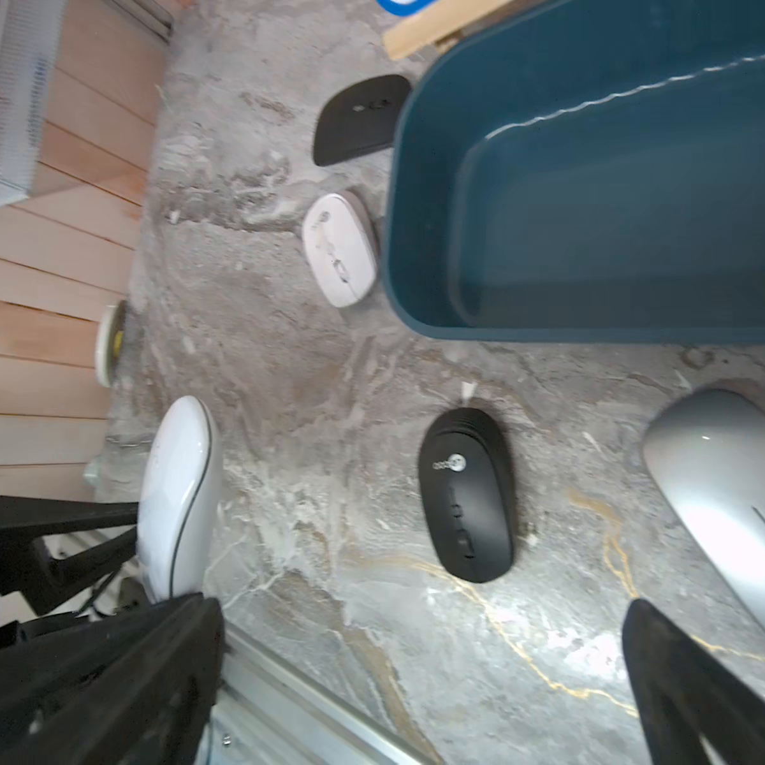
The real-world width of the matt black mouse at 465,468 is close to 57 millimetres.
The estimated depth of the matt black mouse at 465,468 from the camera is 256 millimetres.
